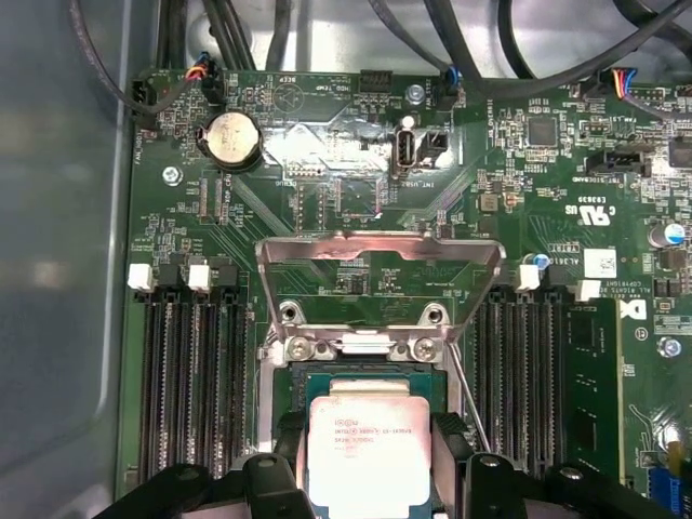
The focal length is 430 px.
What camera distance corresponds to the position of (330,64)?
0.610 feet

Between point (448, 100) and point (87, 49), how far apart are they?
125 mm

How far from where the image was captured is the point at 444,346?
163 millimetres

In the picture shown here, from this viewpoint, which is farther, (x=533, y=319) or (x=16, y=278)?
(x=533, y=319)

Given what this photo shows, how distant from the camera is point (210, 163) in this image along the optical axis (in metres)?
0.17

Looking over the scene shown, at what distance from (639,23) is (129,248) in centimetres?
21.9

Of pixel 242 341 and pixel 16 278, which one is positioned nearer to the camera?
pixel 16 278

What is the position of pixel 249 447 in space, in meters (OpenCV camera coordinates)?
(-0.036, 0.068, 0.159)

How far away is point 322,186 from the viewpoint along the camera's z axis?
16.8 centimetres

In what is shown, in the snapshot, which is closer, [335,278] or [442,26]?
[442,26]

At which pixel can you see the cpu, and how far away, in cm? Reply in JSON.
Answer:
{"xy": [370, 464], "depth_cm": 14.5}

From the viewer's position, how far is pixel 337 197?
0.551 ft

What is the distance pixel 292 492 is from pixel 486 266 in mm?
112

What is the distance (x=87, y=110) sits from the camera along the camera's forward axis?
140 millimetres

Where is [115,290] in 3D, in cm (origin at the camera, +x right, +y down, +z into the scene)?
(-8.6, 0.9, 15.8)

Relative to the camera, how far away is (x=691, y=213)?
171 mm

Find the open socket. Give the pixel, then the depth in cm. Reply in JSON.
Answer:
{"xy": [357, 348], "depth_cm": 15.9}

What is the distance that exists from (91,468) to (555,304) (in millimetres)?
177

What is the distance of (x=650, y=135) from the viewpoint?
0.568 ft
